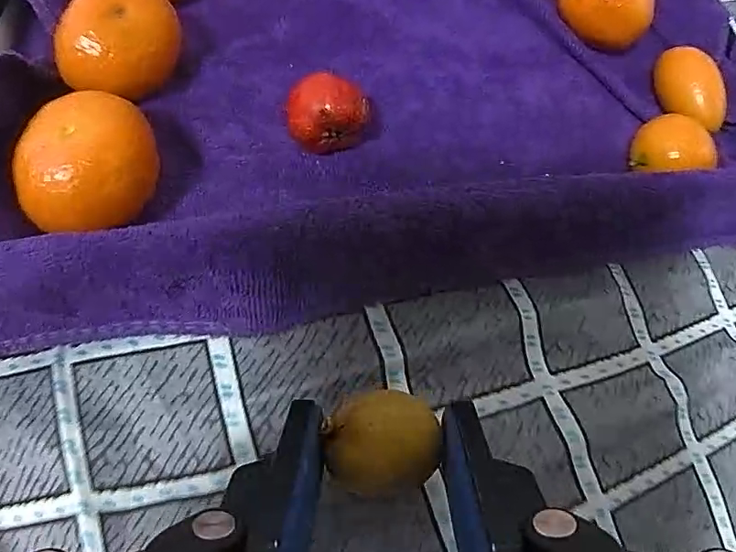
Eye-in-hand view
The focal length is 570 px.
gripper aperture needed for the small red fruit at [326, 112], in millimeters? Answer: Maybe 24mm.
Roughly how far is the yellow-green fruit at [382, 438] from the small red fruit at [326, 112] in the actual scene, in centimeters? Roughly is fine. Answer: Looks like 9cm.
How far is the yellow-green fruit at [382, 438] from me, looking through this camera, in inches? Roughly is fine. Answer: 4in from the camera.
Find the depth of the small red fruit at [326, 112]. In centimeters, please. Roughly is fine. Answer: I'd estimate 15cm.
